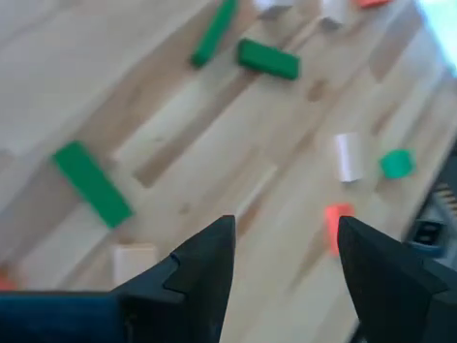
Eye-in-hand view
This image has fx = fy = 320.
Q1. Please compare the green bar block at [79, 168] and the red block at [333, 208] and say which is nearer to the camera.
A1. the green bar block

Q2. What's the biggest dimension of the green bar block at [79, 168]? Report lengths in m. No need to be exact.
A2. about 0.07 meters

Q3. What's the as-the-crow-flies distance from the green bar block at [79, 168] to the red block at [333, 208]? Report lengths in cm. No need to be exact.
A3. about 28 centimeters

